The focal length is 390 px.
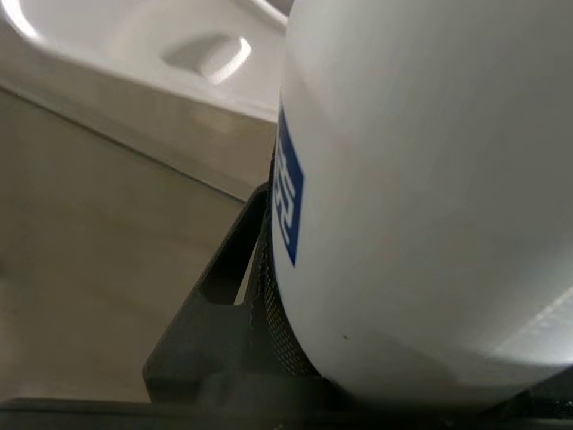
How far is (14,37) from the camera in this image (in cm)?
28.7

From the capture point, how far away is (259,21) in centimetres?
25.4

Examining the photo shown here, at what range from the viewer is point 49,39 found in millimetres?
284

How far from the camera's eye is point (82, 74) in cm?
29.8

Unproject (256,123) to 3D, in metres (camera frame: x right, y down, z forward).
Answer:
(-0.023, -0.071, 0.303)

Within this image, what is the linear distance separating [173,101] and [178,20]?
0.061 meters

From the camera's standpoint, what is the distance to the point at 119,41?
277 millimetres

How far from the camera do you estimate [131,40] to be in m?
0.275

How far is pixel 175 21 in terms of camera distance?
0.261m

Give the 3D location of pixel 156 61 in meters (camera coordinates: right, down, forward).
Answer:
(-0.092, -0.109, 0.283)

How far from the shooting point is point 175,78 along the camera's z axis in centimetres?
28.9

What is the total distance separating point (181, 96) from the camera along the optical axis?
0.298 m

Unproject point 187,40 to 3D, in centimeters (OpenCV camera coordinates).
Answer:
(-6.7, -11.9, 26.9)
